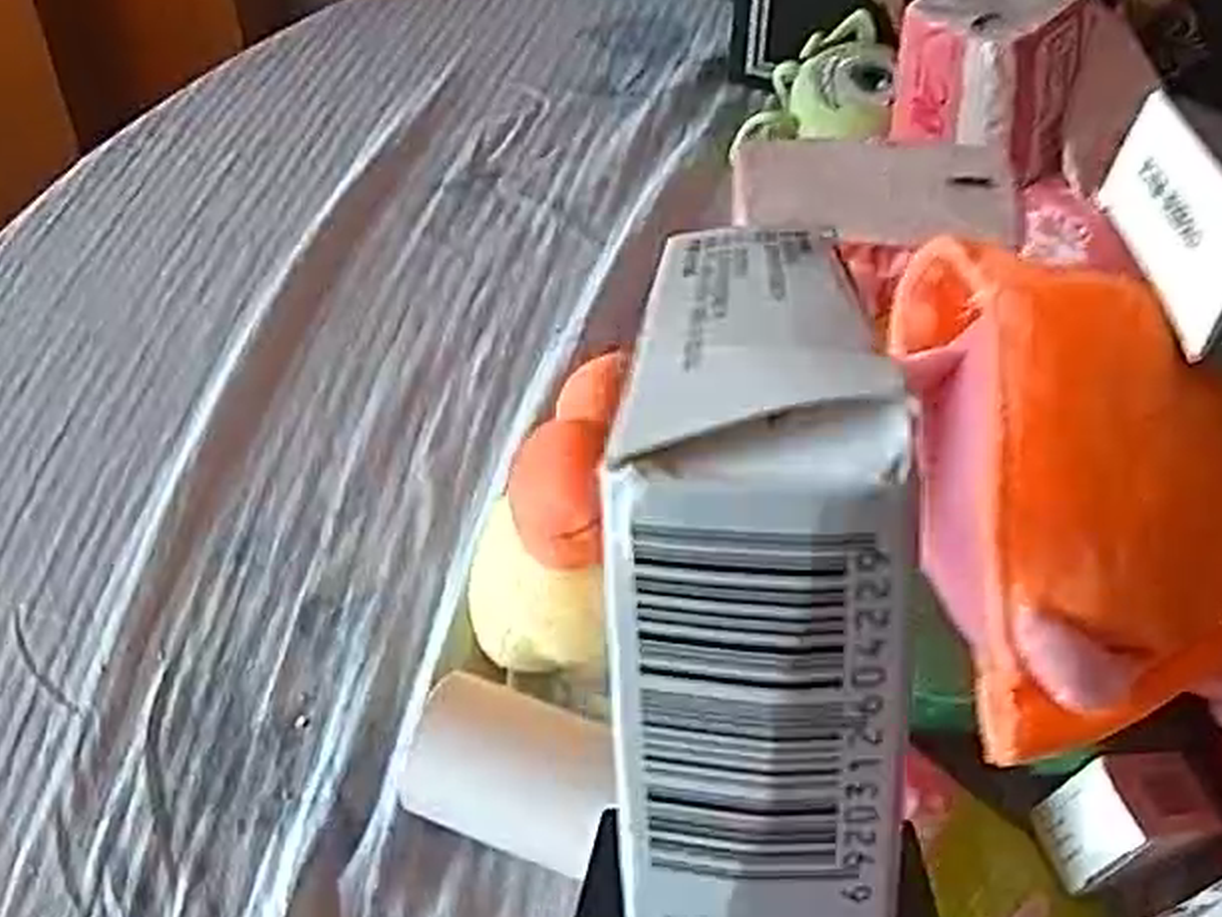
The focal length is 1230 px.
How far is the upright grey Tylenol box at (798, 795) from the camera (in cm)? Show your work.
Actual size ~ 1.8 cm
Edge pixels: (617, 790), (900, 799)
Size in the image = sqrt((900 - 617)**2 + (799 - 790)**2) = 283 px
Distance from the camera = focal length * actual size / size in the image = 1230 * 1.8 / 283 = 7.8 cm
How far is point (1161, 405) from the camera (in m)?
0.256
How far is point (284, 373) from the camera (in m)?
0.468
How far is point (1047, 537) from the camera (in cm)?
25.0
